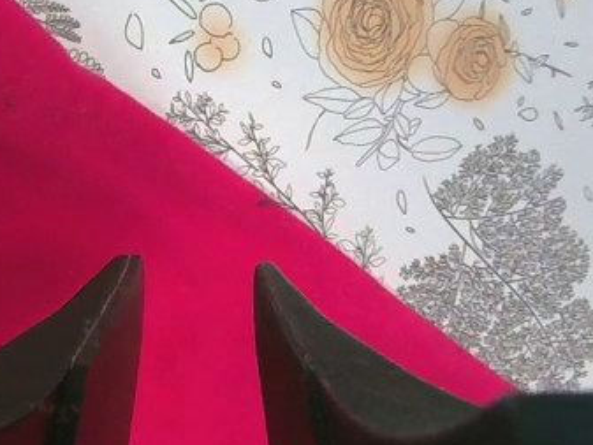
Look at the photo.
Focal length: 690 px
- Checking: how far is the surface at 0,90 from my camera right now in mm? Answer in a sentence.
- It's about 152 millimetres away.
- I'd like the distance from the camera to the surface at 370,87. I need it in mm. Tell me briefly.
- 212 millimetres, roughly.
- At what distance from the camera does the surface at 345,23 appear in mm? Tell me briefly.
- Maybe 201 millimetres.
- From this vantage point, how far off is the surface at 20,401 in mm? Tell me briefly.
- Close to 71 millimetres.
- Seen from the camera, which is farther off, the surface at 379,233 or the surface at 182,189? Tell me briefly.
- Looks like the surface at 379,233.
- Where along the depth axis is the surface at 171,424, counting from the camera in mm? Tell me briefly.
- About 208 millimetres.
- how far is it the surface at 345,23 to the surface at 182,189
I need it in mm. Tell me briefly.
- Straight line: 68 millimetres.
